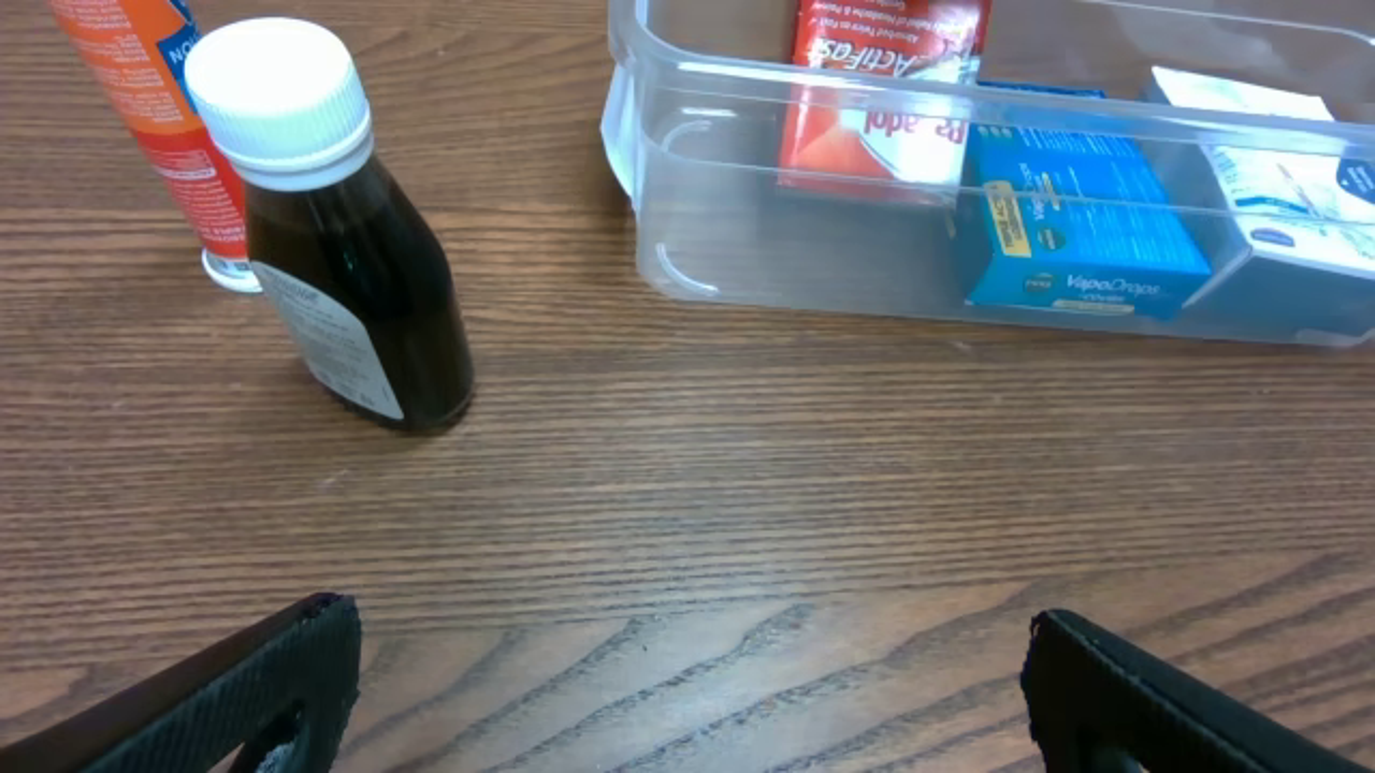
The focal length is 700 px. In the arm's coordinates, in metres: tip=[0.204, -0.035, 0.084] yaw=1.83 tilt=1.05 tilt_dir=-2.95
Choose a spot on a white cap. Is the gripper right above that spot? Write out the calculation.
White cap: pixel (273, 84)
Spot straight below the gripper: (641, 736)
Offset right in the image ~ -0.079 m
Offset up in the image ~ 0.092 m
Image right, in the arm's axes = (cos(yaw), sin(yaw)) = (cos(1.83), sin(1.83)) = (-0.256, 0.967)
Image up, in the arm's axes = (-sin(yaw), cos(yaw)) = (-0.967, -0.256)
Move = offset right * image right + offset up * image up = -0.079 * (-0.256, 0.967) + 0.092 * (-0.967, -0.256) = (-0.069, -0.100) m
Target = tip + move = (0.204, -0.035) + (-0.069, -0.100) = (0.135, -0.135) m
Distance to move = sqrt((-0.069)**2 + (-0.100)**2) = 0.121 m
Lined up (within 0.02 m)? 0.121 >= 0.02, so no
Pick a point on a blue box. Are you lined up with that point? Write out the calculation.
Blue box: pixel (1066, 250)
Spot straight below the gripper: (641, 736)
Offset right in the image ~ 0.136 m
Offset up in the image ~ 0.146 m
Image right, in the arm's axes = (cos(yaw), sin(yaw)) = (cos(1.83), sin(1.83)) = (-0.256, 0.967)
Image up, in the arm's axes = (-sin(yaw), cos(yaw)) = (-0.967, -0.256)
Move = offset right * image right + offset up * image up = 0.136 * (-0.256, 0.967) + 0.146 * (-0.967, -0.256) = (-0.176, 0.094) m
Target = tip + move = (0.204, -0.035) + (-0.176, 0.094) = (0.028, 0.059) m
Distance to move = sqrt((-0.176)**2 + 0.094**2) = 0.200 m
Lined up (within 0.02 m)? 0.200 >= 0.02, so no
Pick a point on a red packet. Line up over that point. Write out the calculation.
Red packet: pixel (905, 39)
Spot straight below the gripper: (641, 736)
Offset right in the image ~ 0.084 m
Offset up in the image ~ 0.226 m
Image right, in the arm's axes = (cos(yaw), sin(yaw)) = (cos(1.83), sin(1.83)) = (-0.256, 0.967)
Image up, in the arm's axes = (-sin(yaw), cos(yaw)) = (-0.967, -0.256)
Move = offset right * image right + offset up * image up = 0.084 * (-0.256, 0.967) + 0.226 * (-0.967, -0.256) = (-0.240, 0.023) m
Target = tip + move = (0.204, -0.035) + (-0.240, 0.023) = (-0.036, -0.012) m
Distance to move = sqrt((-0.240)**2 + 0.023**2) = 0.241 m
Lined up before the move (within 0.02 m)? 0.241 >= 0.02, so no
